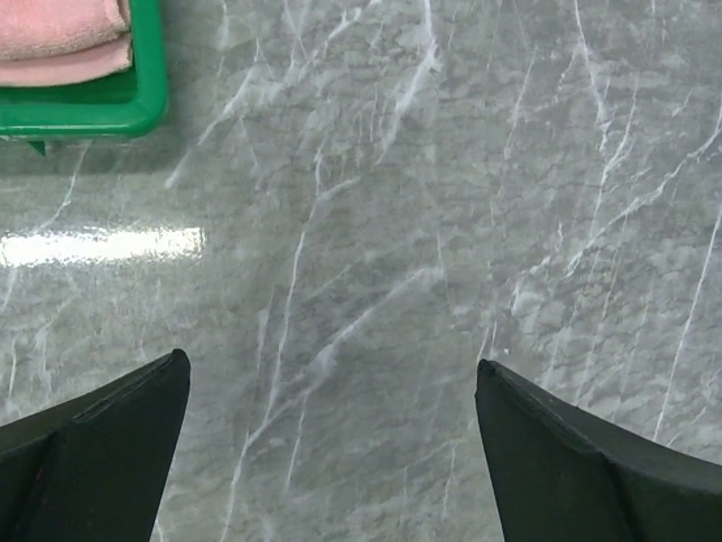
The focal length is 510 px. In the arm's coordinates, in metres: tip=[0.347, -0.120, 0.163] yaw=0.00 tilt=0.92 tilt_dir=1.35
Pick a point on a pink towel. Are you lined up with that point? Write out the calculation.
Pink towel: pixel (28, 25)
Where the gripper would land, going straight down: (269, 339)
Offset right in the image ≈ -0.114 m
Offset up in the image ≈ 0.143 m
Image right, in the arm's axes = (cos(yaw), sin(yaw)) = (cos(0.00), sin(0.00)) = (1.000, 0.000)
Image up, in the arm's axes = (-sin(yaw), cos(yaw)) = (0.000, 1.000)
Move = offset right × image right + offset up × image up = -0.114 × (1.000, 0.000) + 0.143 × (0.000, 1.000) = (-0.114, 0.143) m
Target = tip + move = (0.347, -0.120) + (-0.114, 0.143) = (0.233, 0.023) m
Length of the move = √((-0.114)² + 0.143²) = 0.183 m
Lined up (within 0.02 m)? 0.183 ≥ 0.02, so no
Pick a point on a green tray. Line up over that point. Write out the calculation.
Green tray: pixel (67, 116)
Where the gripper would land, going straight down: (269, 339)
Offset right in the image ≈ -0.091 m
Offset up in the image ≈ 0.095 m
Image right, in the arm's axes = (cos(yaw), sin(yaw)) = (cos(0.00), sin(0.00)) = (1.000, 0.000)
Image up, in the arm's axes = (-sin(yaw), cos(yaw)) = (0.000, 1.000)
Move = offset right × image right + offset up × image up = -0.091 × (1.000, 0.000) + 0.095 × (0.000, 1.000) = (-0.091, 0.095) m
Target = tip + move = (0.347, -0.120) + (-0.091, 0.095) = (0.256, -0.025) m
Length of the move = √((-0.091)² + 0.095²) = 0.132 m
Lined up before moving (within 0.02 m)? 0.132 ≥ 0.02, so no
